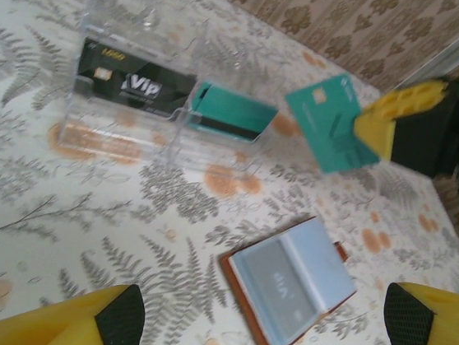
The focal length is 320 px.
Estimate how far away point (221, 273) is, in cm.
30.1
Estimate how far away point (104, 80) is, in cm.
26.6
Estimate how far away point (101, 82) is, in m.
0.267
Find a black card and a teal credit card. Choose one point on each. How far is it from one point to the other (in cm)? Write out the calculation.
Black card: pixel (115, 76), depth ≈ 26.7 cm
Teal credit card: pixel (325, 107), depth ≈ 25.1 cm
Offset in the image plane ≈ 17.5 cm
Depth offset = 26.7 − 25.1 = 1.6 cm
Total distance = √(offset in the image plane² + depth offset²) = √(17.5² + 1.6²) = 17.6 cm
